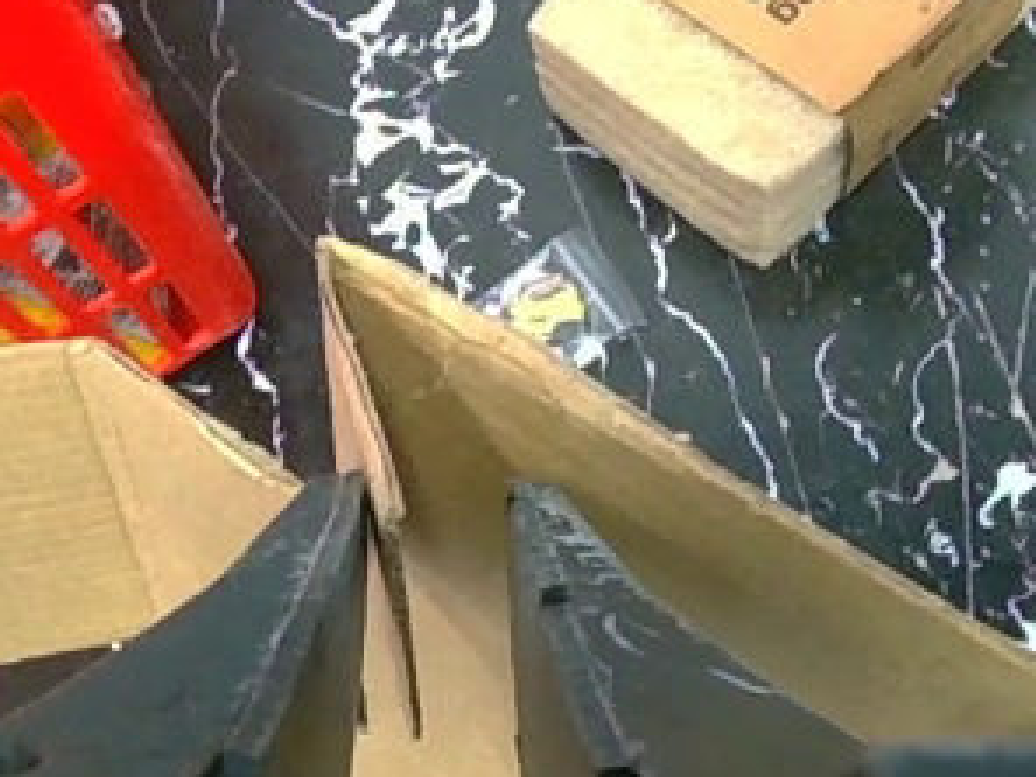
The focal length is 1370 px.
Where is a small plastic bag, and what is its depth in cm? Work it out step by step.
Position in the image: (568, 299)
Edges: (528, 262), (605, 348)
Span in pixels = sqrt((605 - 528)^2 + (348 - 262)^2) = 115 px
Actual span: about 3.7 cm
Distance = focal length * actual span / span in pixels = 1370 * 3.7 / 115 = 44.1 cm
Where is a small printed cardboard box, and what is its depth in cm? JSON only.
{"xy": [22, 498], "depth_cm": 23.0}
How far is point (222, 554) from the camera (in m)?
0.215
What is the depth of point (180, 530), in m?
0.222
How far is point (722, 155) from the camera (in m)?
0.375
